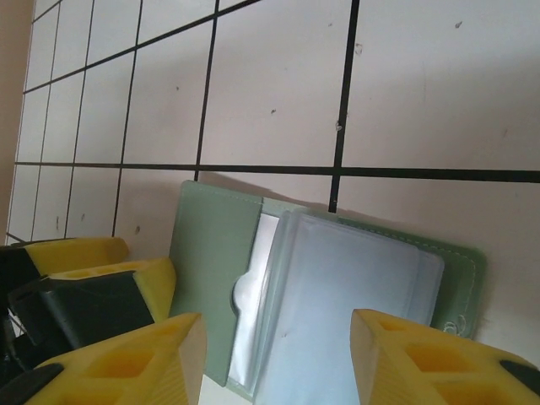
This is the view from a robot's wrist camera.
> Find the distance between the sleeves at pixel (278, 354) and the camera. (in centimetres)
15.8 centimetres
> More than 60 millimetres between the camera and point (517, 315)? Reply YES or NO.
YES
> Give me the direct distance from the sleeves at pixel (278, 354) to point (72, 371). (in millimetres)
112 millimetres
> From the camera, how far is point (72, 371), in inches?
2.4 inches
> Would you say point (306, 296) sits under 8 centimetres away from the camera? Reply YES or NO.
NO
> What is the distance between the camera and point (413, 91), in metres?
0.133 metres
